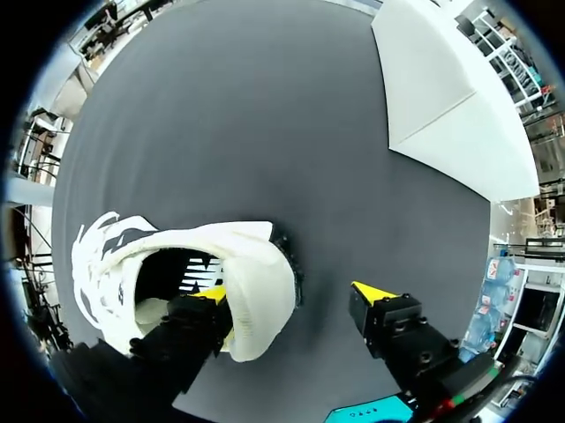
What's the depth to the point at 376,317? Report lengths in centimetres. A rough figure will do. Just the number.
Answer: 7
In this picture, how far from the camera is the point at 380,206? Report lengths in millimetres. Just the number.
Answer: 191
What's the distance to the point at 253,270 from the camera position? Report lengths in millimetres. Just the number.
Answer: 82
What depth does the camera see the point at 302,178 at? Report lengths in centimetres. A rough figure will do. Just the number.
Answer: 18
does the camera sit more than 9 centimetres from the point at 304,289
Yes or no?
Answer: Yes
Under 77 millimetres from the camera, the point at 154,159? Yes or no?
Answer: No
